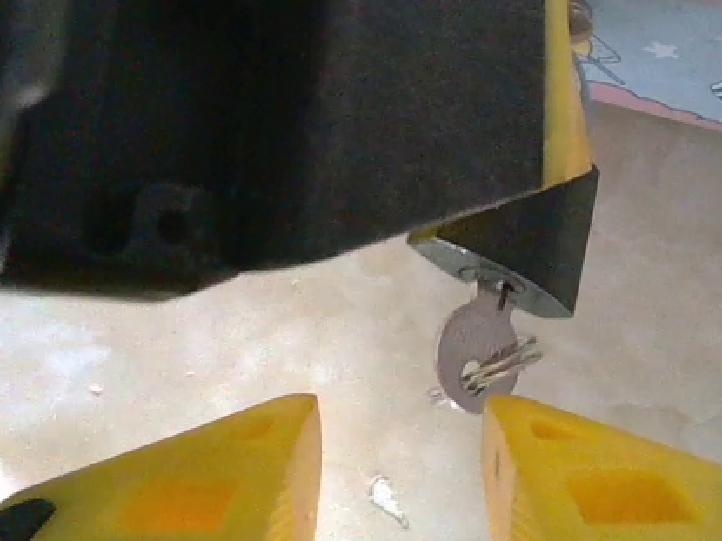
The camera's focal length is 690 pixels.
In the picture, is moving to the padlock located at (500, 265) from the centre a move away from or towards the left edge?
away from
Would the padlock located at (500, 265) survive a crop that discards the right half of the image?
no
